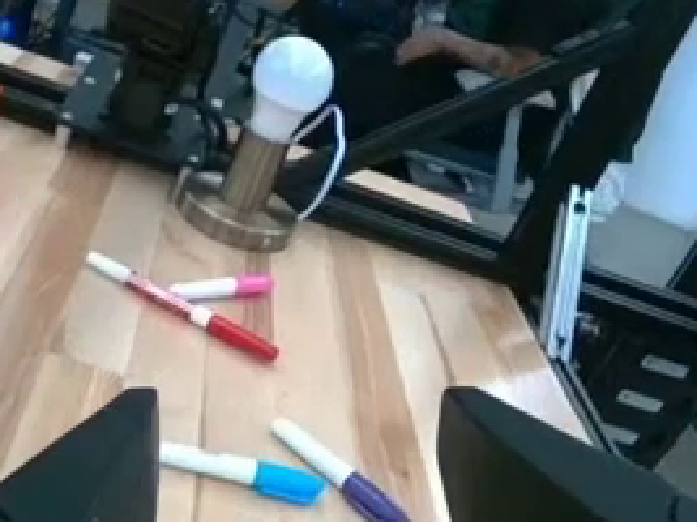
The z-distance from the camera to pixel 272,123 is 62.8 cm.
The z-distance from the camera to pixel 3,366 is 41.0 cm.
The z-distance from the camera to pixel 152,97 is 67.4 cm.
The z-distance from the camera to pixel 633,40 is 68.5 cm.
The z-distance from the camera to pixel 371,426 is 50.3 cm.
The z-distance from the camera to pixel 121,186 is 64.4 cm.
